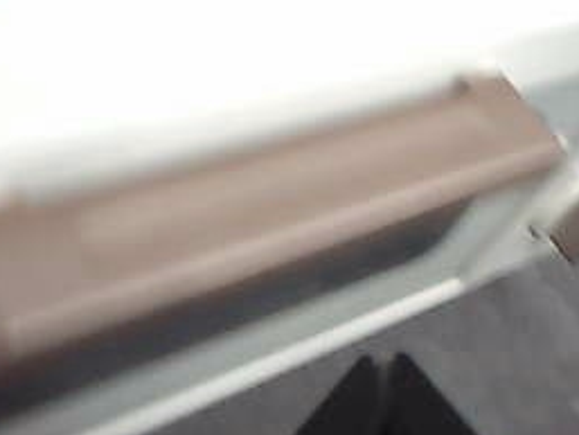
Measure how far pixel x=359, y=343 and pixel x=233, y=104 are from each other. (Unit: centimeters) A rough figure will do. 24 centimeters
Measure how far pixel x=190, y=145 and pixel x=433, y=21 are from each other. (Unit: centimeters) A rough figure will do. 7 centimeters
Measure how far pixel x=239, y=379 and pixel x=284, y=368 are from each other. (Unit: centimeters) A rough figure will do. 2 centimeters
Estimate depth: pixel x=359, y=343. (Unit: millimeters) 423 millimeters
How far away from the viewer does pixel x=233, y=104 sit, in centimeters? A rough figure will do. 19 centimeters
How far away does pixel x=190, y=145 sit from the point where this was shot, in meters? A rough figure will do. 0.19 meters
